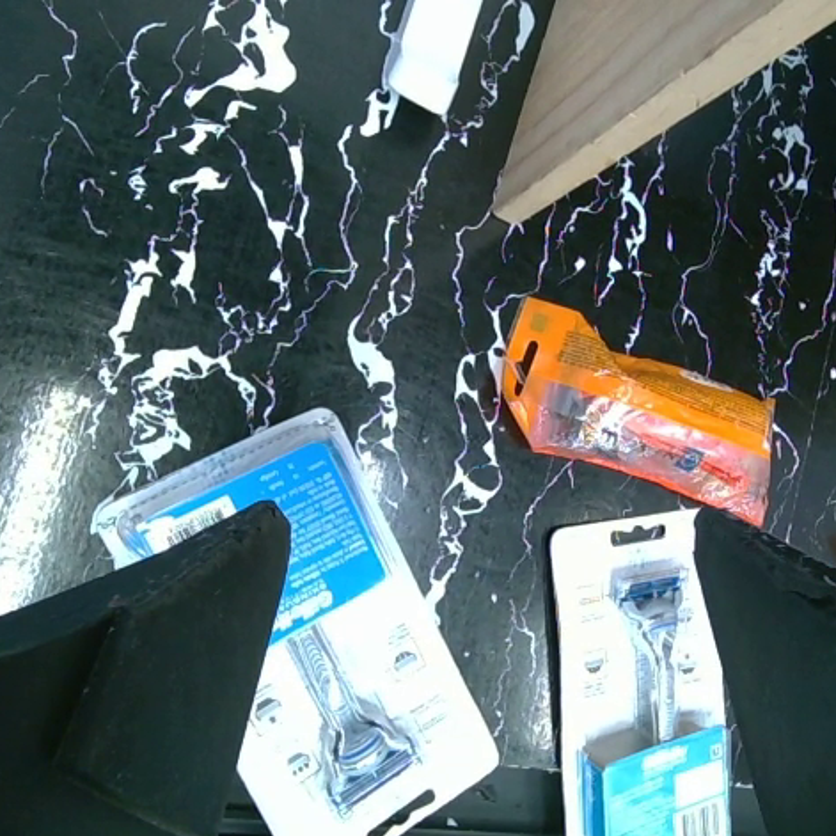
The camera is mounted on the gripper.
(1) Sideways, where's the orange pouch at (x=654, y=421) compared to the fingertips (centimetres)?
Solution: 8 cm right
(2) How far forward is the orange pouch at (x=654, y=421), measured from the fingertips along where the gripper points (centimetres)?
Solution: 15 cm
